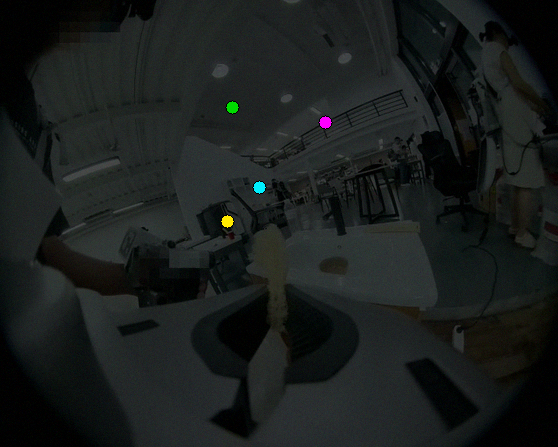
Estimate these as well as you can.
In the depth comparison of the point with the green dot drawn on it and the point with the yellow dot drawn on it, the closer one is the point with the yellow dot drawn on it.
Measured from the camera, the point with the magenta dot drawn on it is 5.13 m away.
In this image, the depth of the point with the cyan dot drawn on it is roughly 5.15 m.
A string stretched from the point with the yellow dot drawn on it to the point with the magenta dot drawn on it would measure 6.09 m.
